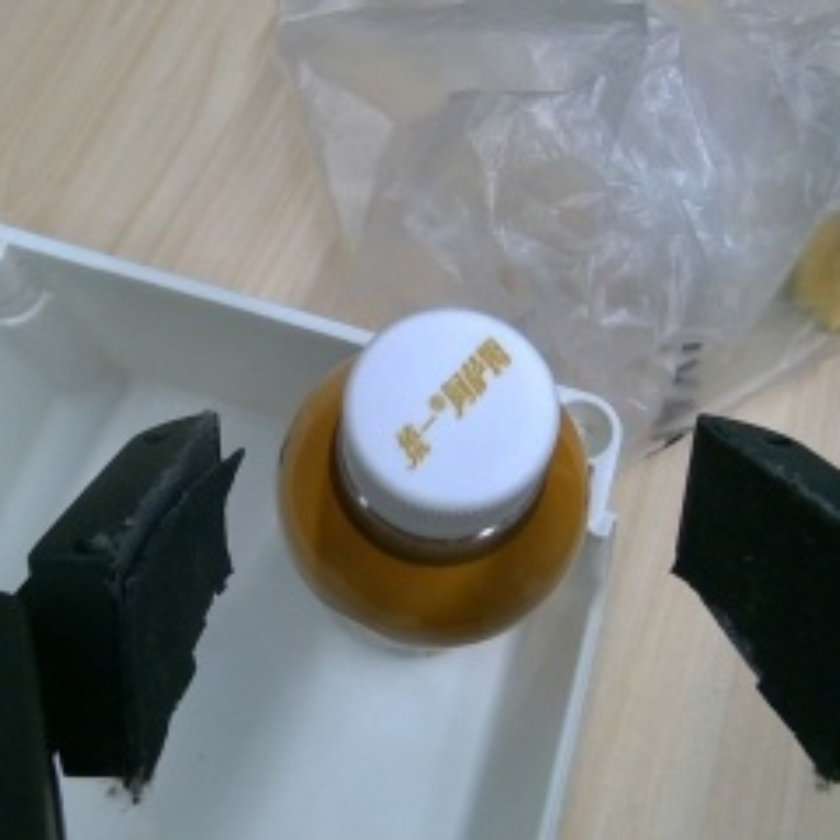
<question>What distance is there between the white tray near <344, 740> and the white cap near <446, 435>? [centimetres] A rough figure will do. Leave out the unit.</question>
<answer>18</answer>
<question>What's the minimum gripper opening that fits around the white cap? [centimetres] A rough figure will do. Leave out the unit.</question>
<answer>3</answer>
